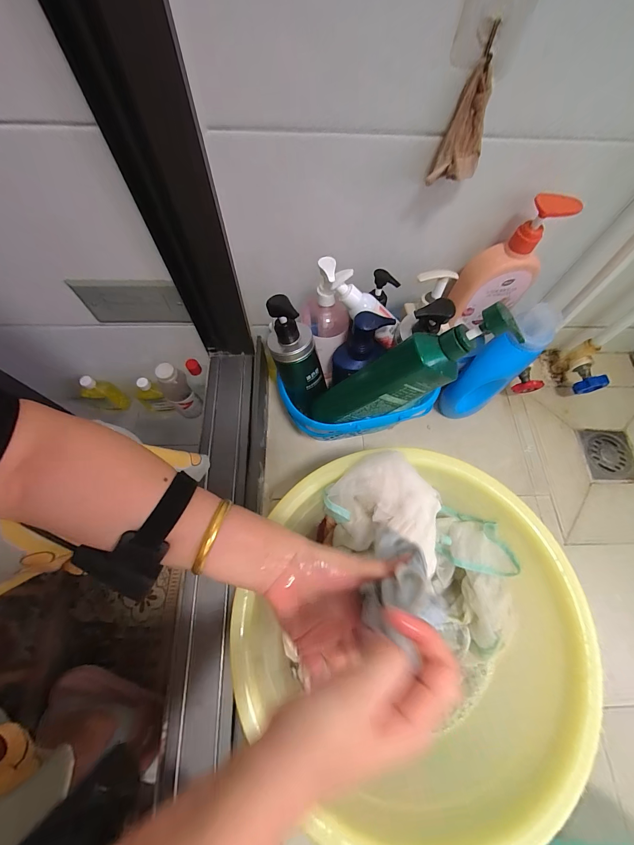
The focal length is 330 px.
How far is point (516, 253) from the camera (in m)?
0.421
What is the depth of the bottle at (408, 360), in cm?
41.5
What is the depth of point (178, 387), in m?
0.712
